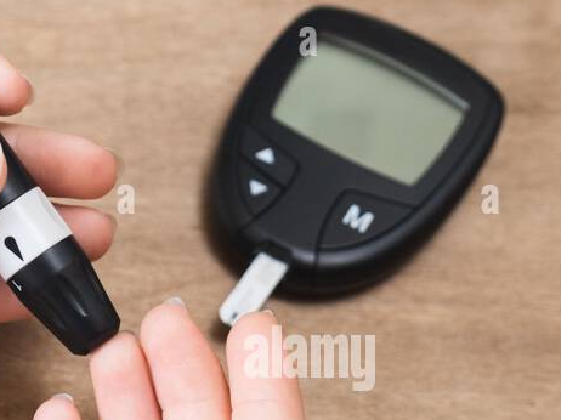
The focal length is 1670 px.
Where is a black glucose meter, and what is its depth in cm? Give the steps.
Position in the image: (345, 155)
Endpoints: (221, 317), (440, 49)
Size in pixels = sqrt((440 - 221)^2 + (317 - 49)^2) = 346 px
Physical size ≈ 9.1 cm
Depth = focal length * physical size / size in pixels = 1670 * 9.1 / 346 = 43.9 cm
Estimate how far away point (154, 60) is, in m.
0.456
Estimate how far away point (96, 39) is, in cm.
45.7
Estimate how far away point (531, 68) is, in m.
0.473
